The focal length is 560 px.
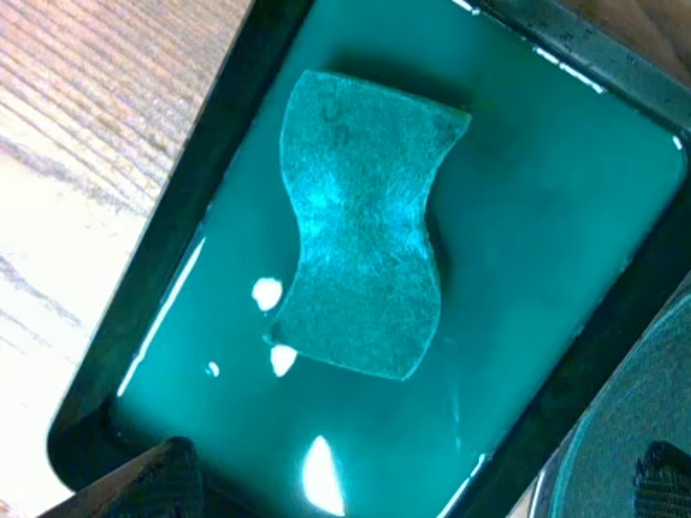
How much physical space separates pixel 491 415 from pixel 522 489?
0.126ft

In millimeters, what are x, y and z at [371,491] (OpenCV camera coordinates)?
(13, 117, 278)

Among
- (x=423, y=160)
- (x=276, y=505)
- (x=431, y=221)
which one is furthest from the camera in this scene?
(x=276, y=505)

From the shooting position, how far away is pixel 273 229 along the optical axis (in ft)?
0.845

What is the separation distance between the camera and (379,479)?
27.6cm

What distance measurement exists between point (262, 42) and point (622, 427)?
23.3cm

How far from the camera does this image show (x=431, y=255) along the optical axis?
23.3 centimetres

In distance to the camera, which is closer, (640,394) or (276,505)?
(640,394)

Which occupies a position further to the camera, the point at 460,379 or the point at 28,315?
the point at 28,315

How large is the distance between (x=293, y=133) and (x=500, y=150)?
86mm

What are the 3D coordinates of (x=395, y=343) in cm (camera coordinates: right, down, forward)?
(2.1, 3.5, 23.2)

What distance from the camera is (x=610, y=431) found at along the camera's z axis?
25.2cm

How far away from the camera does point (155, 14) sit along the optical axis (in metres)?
0.249

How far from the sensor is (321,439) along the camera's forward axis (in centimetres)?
27.6

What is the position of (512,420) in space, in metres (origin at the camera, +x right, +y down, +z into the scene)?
(0.080, 0.077, 0.258)

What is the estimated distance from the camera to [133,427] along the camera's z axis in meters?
0.291

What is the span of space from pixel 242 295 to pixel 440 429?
114mm

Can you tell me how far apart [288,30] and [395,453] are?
0.198m

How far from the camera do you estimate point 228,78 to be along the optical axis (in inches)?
8.41

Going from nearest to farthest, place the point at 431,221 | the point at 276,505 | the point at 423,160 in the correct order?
1. the point at 423,160
2. the point at 431,221
3. the point at 276,505

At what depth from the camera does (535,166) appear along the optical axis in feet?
0.761

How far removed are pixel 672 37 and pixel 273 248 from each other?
192 millimetres

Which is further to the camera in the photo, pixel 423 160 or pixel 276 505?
pixel 276 505
